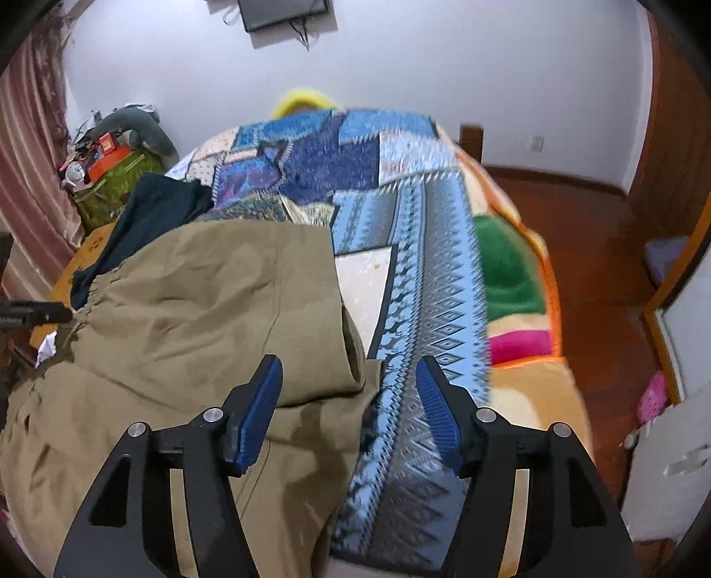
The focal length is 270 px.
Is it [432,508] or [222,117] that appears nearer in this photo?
[432,508]

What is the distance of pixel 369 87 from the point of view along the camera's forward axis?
3.421ft

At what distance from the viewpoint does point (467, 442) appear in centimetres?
6.5

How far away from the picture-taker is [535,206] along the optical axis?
45.01 inches

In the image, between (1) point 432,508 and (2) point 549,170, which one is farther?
(2) point 549,170

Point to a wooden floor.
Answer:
(600, 249)

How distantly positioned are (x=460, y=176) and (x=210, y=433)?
0.372 metres

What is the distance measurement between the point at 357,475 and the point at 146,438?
0.124 meters

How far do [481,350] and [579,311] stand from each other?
3.320 ft

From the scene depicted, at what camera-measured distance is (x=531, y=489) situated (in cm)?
5.2

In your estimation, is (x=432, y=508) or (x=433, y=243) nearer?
(x=432, y=508)

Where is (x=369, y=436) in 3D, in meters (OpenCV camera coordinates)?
(0.014, 0.087, 0.154)

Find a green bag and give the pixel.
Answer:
[120,182]

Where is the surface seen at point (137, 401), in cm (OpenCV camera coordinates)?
(-16.4, 8.3, 15.7)

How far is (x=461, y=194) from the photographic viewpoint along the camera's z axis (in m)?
0.296

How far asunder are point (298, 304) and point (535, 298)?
8.22 inches

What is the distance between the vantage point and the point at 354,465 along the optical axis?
14.3 cm

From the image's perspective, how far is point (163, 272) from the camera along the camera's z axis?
0.256 meters

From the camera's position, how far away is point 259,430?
0.078m
